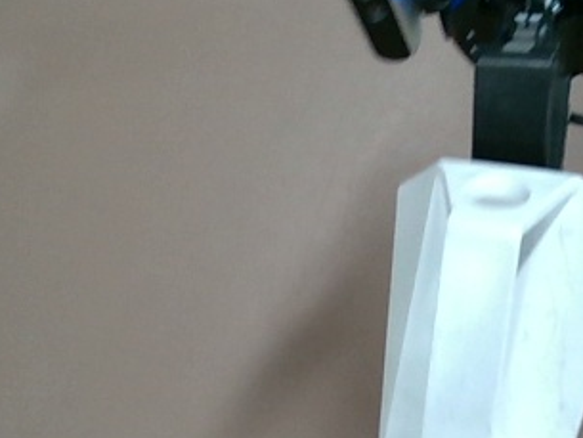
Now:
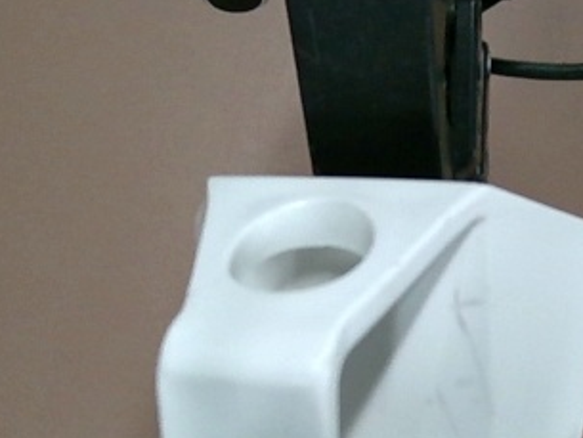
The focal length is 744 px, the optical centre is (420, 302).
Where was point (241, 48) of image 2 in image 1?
[343, 115]
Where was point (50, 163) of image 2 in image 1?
[179, 191]
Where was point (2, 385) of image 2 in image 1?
[118, 368]
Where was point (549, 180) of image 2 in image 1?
out of view
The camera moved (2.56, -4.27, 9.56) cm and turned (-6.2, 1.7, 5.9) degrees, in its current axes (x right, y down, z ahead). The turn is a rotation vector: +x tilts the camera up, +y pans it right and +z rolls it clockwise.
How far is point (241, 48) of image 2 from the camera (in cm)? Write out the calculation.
Match in image 1: (343, 115)
Lens distortion: small
With the camera's turn undone = (343, 115) rotated by (6.2, -1.7, -5.9) degrees = (294, 36)
Parallax in x = 294 − 241 = 53 px
Pixels from centre = 294 − 420 = -126 px
Depth = (focal length × move right − pixels from centre × move ahead) / parallax = (744 × 2.56 − (-126) × 9.56) / 53 = (1904.64 − (-1204.56)) / 53 = 3109.2 / 53 = 58.7 cm
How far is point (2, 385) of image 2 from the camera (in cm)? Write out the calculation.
Match in image 1: (118, 368)
Lens distortion: small
With the camera's turn undone = (118, 368) rotated by (6.2, -1.7, -5.9) degrees = (98, 320)
Parallax in x = 98 − 2 = 96 px
Pixels from centre = 98 − 420 = -322 px
Depth = (focal length × move right − pixels from centre × move ahead) / parallax = (744 × 2.56 − (-322) × 9.56) / 96 = (1904.64 − (-3078.32)) / 96 = 4982.96 / 96 = 51.9 cm
